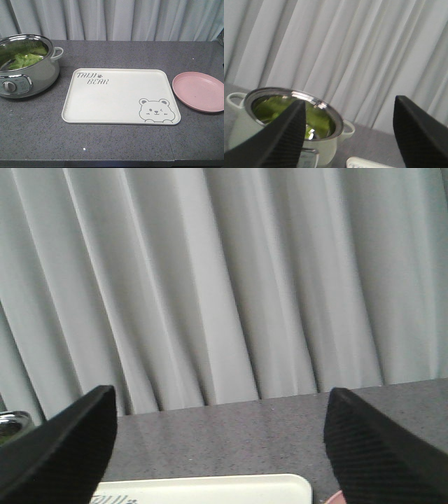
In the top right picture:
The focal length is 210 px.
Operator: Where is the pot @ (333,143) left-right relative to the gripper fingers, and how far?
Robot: left 28 millimeters
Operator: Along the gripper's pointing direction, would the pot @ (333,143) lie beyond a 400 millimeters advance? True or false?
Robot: false
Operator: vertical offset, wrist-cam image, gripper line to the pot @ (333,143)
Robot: down 261 millimeters
